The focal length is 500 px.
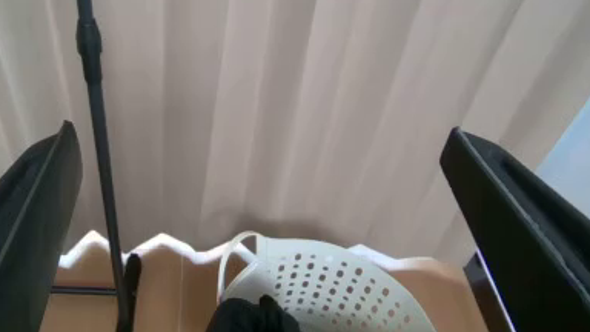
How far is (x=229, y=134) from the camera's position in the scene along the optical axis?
110.2 centimetres

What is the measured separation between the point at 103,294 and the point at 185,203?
327 mm

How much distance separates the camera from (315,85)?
1017 millimetres

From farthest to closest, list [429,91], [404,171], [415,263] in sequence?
[415,263], [404,171], [429,91]

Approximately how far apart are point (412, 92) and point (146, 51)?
0.547m

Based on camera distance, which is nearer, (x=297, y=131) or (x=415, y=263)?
(x=297, y=131)

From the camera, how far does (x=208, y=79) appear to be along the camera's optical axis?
981 mm

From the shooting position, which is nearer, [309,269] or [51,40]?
[51,40]

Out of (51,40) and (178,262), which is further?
(178,262)

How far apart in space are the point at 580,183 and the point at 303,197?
0.595m

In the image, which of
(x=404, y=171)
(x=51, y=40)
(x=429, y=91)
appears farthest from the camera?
(x=404, y=171)

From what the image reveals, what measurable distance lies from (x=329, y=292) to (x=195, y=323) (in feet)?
1.162

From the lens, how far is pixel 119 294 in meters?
1.095

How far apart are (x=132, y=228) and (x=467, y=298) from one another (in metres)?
0.961

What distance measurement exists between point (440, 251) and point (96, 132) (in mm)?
1081

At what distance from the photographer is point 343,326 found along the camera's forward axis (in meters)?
1.232

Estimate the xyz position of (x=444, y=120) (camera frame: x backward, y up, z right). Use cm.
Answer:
(-114.7, 9.9, 32.1)

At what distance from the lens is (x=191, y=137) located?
1.096m

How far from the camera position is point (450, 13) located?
948 mm

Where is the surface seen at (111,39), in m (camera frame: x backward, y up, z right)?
(-0.877, 0.232, -0.335)

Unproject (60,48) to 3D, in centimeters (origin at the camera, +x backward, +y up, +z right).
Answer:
(-94.3, 23.5, -46.7)

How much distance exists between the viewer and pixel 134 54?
3.033 feet

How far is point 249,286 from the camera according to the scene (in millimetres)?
1061
